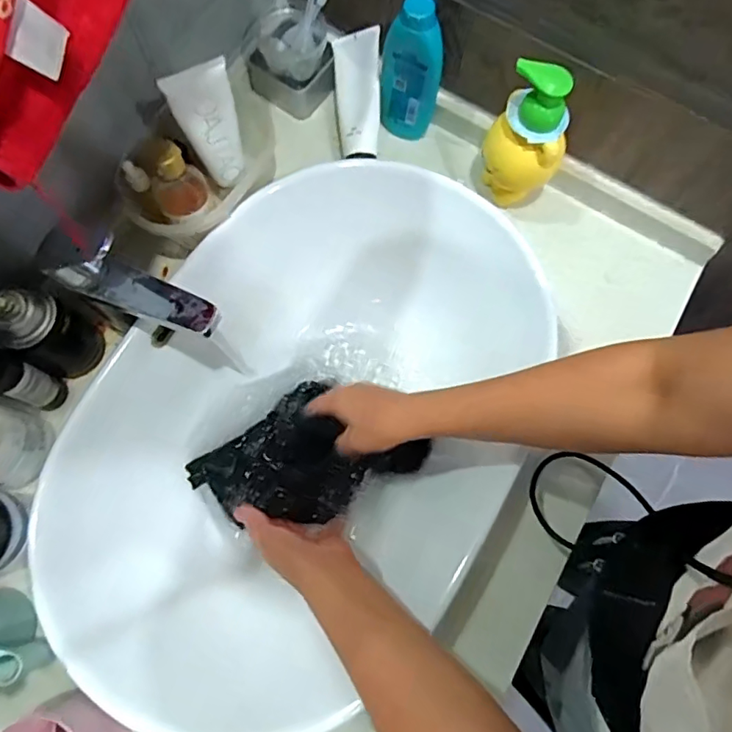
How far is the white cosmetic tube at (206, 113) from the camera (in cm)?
52.5
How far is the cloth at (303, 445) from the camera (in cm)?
57.6
